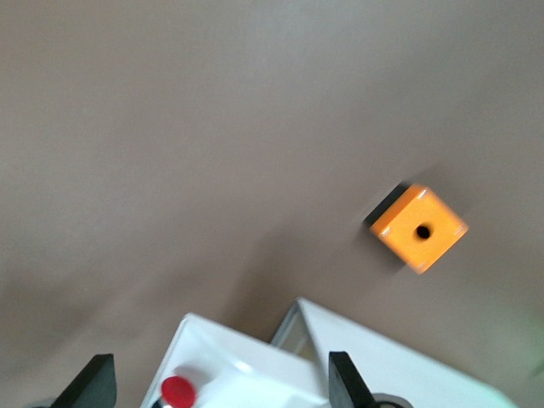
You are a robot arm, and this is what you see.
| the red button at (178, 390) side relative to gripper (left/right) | Left. |
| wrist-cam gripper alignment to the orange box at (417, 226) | Right 8.6 inches, up 1.2 inches. |
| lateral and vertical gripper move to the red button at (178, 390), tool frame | Left 2.1 inches, down 4.7 inches. |
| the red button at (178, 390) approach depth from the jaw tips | 6.9 inches. |
